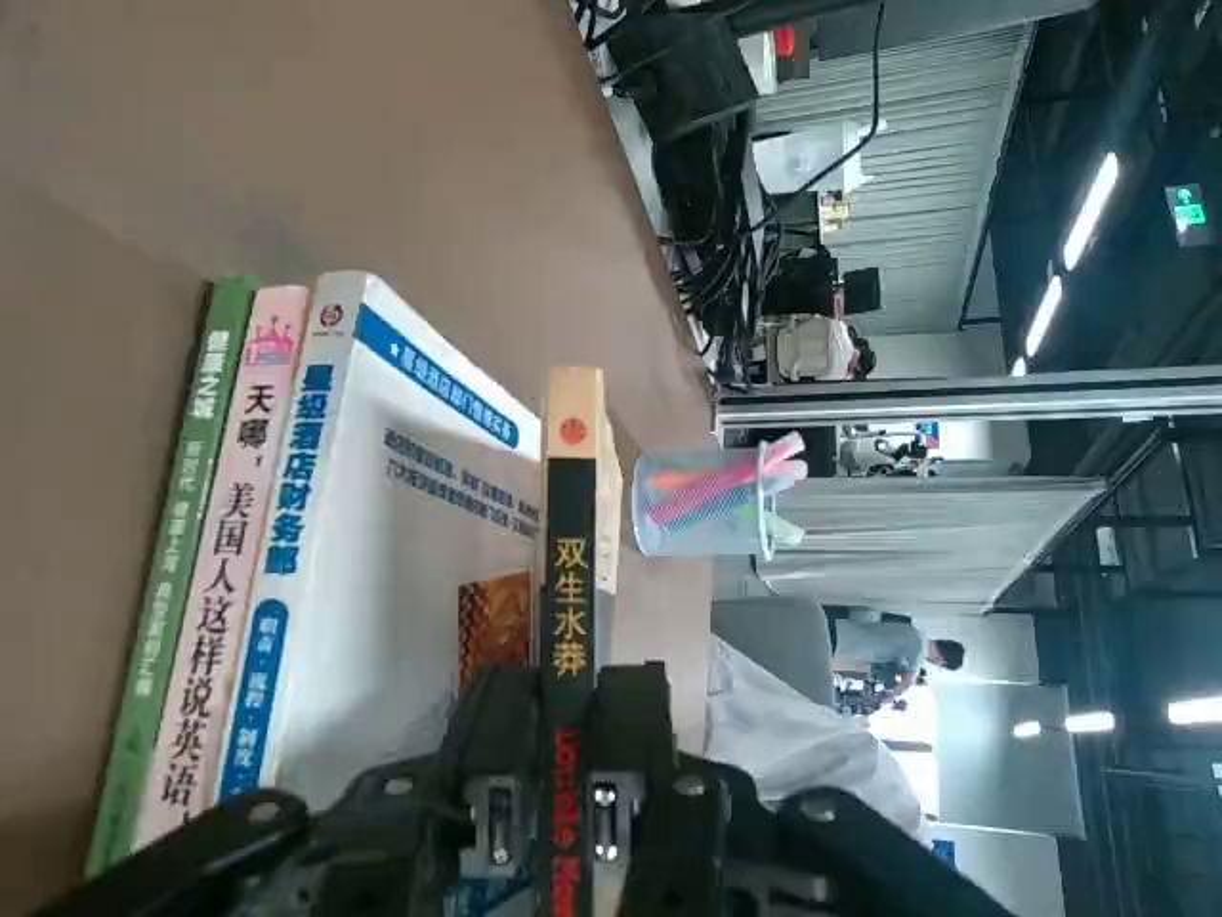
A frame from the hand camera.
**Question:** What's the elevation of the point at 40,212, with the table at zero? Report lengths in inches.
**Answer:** 0.0

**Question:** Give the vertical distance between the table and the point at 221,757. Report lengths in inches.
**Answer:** 1.2

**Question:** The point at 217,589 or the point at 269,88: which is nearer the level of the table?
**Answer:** point at 269,88

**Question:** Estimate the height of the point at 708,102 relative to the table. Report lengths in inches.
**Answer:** 2.1

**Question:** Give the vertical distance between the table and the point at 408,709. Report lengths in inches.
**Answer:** 1.8

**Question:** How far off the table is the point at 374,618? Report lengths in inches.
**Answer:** 1.8

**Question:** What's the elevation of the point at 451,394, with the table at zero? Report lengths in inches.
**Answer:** 1.8

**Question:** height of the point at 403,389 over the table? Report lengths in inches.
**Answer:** 1.8

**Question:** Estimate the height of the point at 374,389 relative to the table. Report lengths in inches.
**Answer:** 1.8

